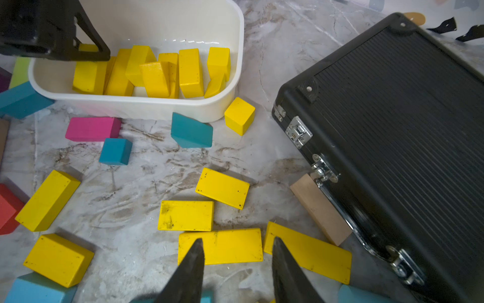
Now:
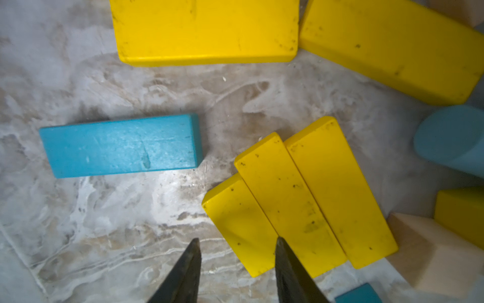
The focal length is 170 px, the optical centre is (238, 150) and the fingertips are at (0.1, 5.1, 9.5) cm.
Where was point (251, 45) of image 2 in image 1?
[241, 257]
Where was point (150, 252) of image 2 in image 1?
out of view
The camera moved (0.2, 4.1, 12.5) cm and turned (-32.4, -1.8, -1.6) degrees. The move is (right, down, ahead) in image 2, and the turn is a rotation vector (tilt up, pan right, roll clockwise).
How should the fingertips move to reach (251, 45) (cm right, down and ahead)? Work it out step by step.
Same point in image 1: (241, 257)
Lens distortion: small, but non-square pixels can throw off triangulation
Estimated depth ≈ 8.3 cm
Right of the camera ≈ 0.6 cm
Down from the camera ≈ -4.8 cm
From the fingertips = (right, down, depth) - fingertips = (0.6, -4.8, 8.3) - (0.1, 5.1, 9.5) = (0.5, -9.9, -1.2) cm
Would closing now pinch that exact spot? no
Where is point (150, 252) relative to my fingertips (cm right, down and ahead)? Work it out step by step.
Same point in image 1: out of view, so can't triangulate
Estimated depth ≈ 13.0 cm
Right of the camera ≈ -6.7 cm
Down from the camera ≈ 7.3 cm
From the fingertips = (right, down, depth) - fingertips = (-6.7, 7.3, 13.0) - (0.1, 5.1, 9.5) = (-6.8, 2.2, 3.5) cm
Would closing now pinch that exact spot? no
